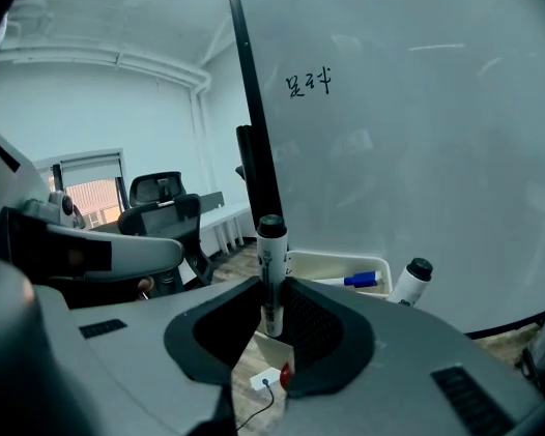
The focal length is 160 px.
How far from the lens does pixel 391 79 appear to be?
87 millimetres

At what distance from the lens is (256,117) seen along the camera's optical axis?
6.50 inches

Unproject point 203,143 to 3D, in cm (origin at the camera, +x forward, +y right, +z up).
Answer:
(223.8, -111.4, 118.7)

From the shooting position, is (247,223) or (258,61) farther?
(247,223)

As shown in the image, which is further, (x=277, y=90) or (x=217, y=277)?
(x=217, y=277)

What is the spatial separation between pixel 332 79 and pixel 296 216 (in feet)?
0.499

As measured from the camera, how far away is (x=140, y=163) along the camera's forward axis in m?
1.542

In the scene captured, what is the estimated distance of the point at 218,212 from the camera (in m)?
2.153

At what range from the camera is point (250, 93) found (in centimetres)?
15.7

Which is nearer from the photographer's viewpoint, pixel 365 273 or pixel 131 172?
pixel 365 273

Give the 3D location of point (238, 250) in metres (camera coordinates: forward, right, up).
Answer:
(2.678, -0.582, -0.561)

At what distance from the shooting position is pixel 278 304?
103 millimetres

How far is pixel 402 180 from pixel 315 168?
0.085m

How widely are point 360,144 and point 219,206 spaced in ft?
8.116

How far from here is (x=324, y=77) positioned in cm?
11.4

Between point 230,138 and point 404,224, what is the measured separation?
249.5 cm

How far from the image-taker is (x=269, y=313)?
0.341 feet

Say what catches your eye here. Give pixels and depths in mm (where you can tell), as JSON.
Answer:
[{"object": "whiteboard marker", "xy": [273, 273], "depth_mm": 97}, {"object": "blue marker", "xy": [361, 281], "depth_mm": 143}, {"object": "white bottle", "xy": [413, 281]}]
